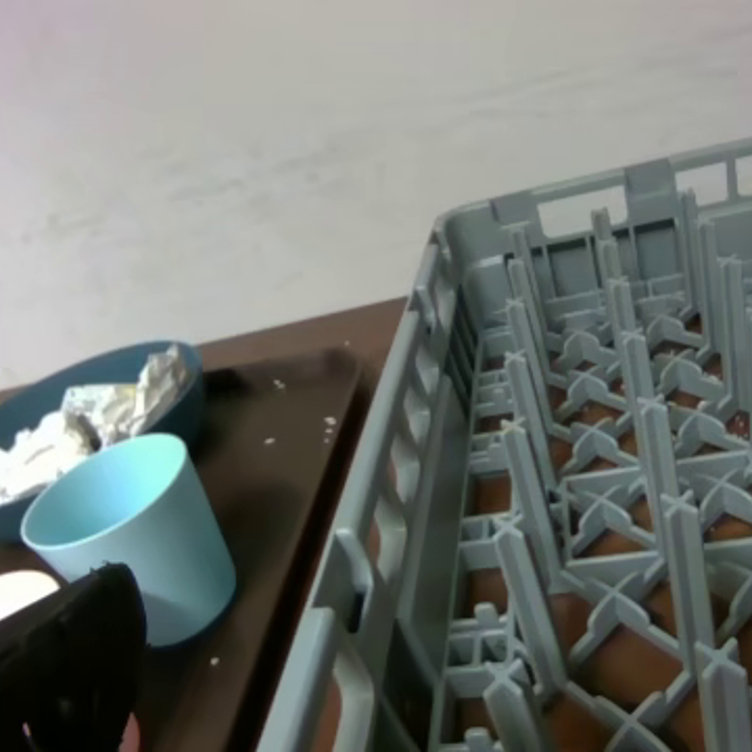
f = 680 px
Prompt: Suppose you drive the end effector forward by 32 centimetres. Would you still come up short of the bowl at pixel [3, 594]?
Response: No

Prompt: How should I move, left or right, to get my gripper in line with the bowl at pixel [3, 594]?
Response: Left

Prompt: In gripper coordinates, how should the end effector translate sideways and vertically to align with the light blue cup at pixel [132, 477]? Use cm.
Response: Left 16.9 centimetres, down 11.9 centimetres

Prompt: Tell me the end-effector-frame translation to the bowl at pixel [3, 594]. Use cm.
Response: Left 18.6 centimetres, down 12.2 centimetres, forward 13.6 centimetres

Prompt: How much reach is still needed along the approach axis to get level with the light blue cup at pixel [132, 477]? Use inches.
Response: Approximately 8.5 inches

